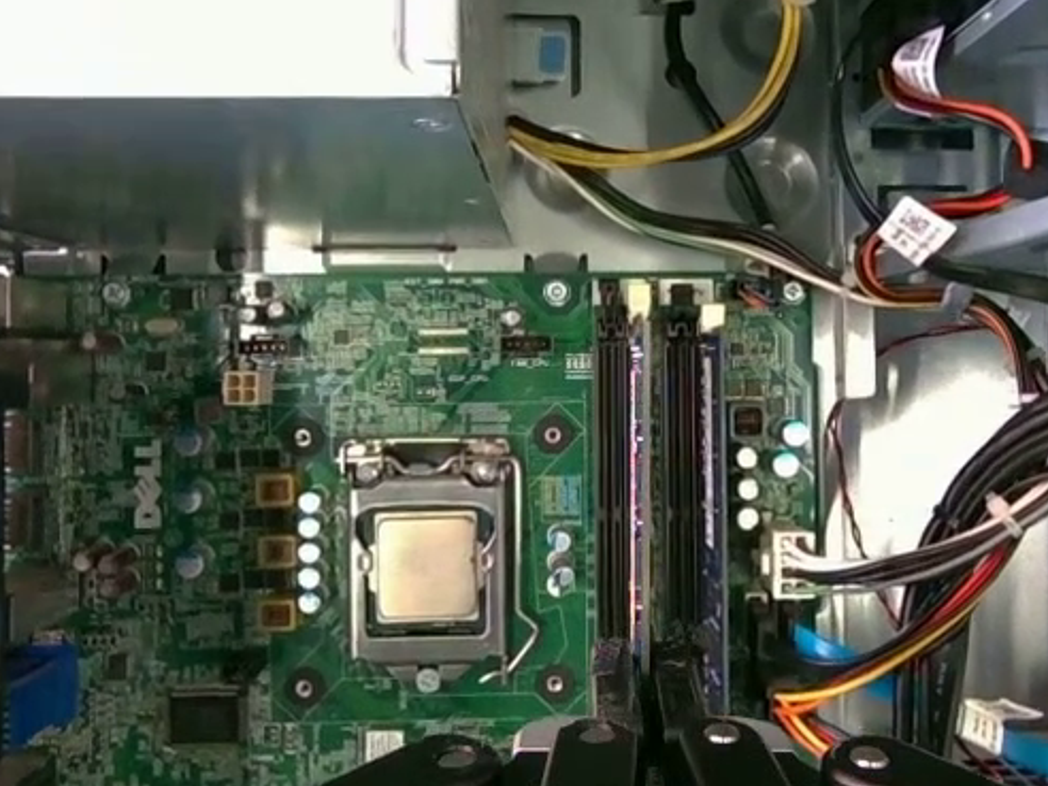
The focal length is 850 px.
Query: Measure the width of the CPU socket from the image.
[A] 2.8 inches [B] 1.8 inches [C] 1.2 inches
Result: [B] 1.8 inches
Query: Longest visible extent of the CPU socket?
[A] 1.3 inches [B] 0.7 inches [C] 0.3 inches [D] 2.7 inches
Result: [D] 2.7 inches
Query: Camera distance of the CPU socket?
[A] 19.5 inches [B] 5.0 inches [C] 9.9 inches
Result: [C] 9.9 inches
